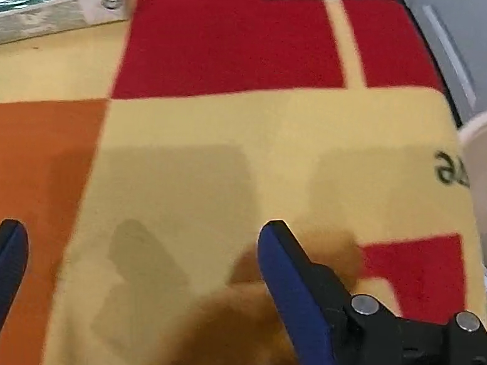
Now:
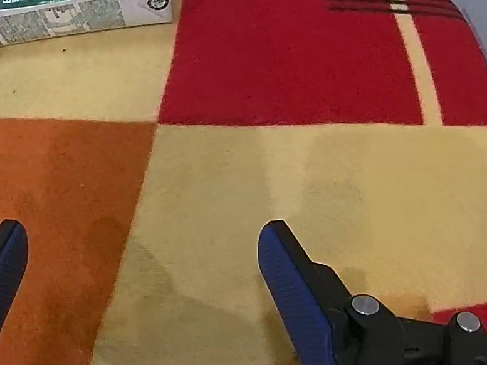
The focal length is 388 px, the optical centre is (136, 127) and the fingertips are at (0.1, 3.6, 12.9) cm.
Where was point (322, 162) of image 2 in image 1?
[251, 124]
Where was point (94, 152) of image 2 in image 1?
[59, 126]
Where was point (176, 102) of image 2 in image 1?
[126, 82]
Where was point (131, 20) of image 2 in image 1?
[91, 19]
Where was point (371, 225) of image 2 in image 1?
[296, 174]
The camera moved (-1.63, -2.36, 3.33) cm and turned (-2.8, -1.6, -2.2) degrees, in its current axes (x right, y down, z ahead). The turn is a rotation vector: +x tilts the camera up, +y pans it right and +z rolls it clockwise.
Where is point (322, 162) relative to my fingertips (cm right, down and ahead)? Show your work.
In image 1: (251, 124)
Lens distortion: too large to triangulate
Depth ~ 14.5 cm
Right of the camera ~ 7.6 cm
Down from the camera ~ 1.4 cm
Offset = (right, down, depth) - fingertips = (7.6, 1.4, 14.5) - (0.1, 3.6, 12.9) = (7.5, -2.2, 1.6) cm
Between the fingers? no
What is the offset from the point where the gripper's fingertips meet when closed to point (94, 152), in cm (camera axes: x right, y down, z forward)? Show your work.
In image 1: (59, 126)
Lens distortion: small
With the camera's turn undone = (59, 126) rotated by (2.8, 1.6, 2.2) degrees = (71, 104)
Parallax in y = 104 - 152 = -48 px
Pixels from centre = 104 - 127 = -23 px
Depth = (focal length * move down - pixels from centre * move ahead) / parallax = (388 * (-2.36) - (-23) * 3.33) / (-48) = (-915.68 - (-76.59)) / (-48) = -839.09 / (-48) = 17.5 cm
Right of the camera = (x - centre x) * depth / focal length = (94 - 136) * 17.5 / 388 = -1.9 cm
Down from the camera = (y - centre y) * depth / focal length = (152 - 127) * 17.5 / 388 = 1.1 cm
Offset = (right, down, depth) - fingertips = (-1.9, 1.1, 17.5) - (0.1, 3.6, 12.9) = (-2.0, -2.5, 4.6) cm
Between the fingers? no
